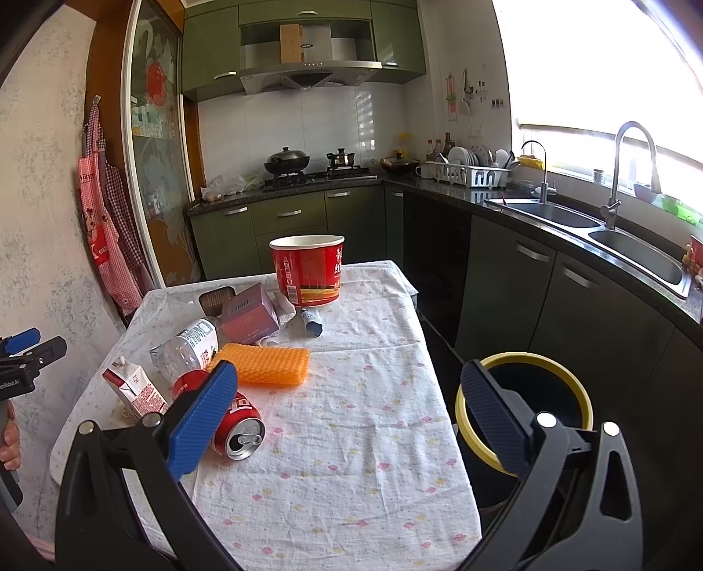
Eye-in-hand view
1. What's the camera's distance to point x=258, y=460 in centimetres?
22.5
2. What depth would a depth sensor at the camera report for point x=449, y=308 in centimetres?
118.5
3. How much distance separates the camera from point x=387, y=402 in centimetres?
28.8
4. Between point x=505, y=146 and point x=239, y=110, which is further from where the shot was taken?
point x=239, y=110
